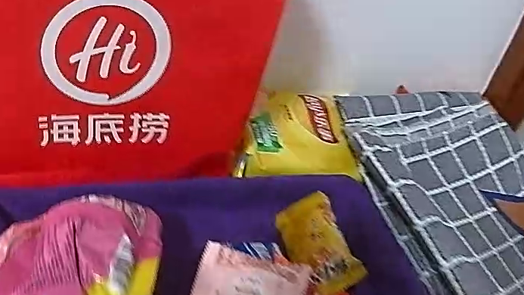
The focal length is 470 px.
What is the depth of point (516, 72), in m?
0.545
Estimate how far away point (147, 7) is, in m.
0.264
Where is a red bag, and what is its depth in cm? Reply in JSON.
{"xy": [103, 1], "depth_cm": 25.3}
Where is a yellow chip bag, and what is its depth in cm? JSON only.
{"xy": [313, 240], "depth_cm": 35.0}
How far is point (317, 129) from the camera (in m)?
0.451
